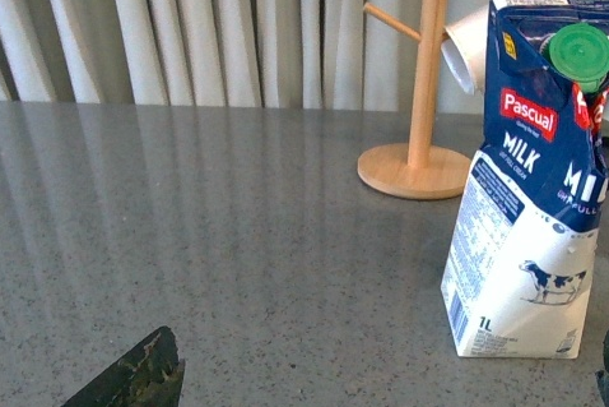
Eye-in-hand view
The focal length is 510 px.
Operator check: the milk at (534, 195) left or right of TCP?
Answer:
I'd say right.
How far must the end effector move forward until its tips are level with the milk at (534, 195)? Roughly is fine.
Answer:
Roughly 0.15 metres.
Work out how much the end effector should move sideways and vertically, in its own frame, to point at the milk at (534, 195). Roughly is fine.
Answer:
You'd move 0.09 metres right and 0.04 metres down.
